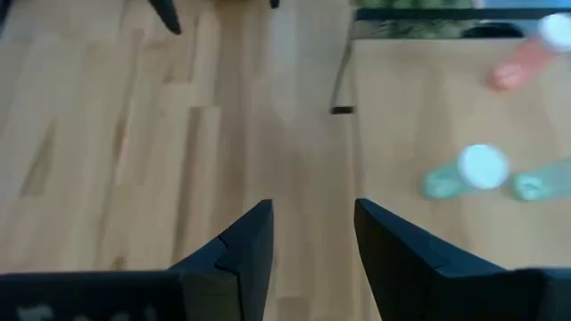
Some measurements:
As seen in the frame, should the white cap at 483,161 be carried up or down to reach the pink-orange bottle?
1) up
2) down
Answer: 1
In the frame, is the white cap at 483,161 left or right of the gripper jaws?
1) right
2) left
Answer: 1
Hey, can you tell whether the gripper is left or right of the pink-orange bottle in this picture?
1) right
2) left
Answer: 2
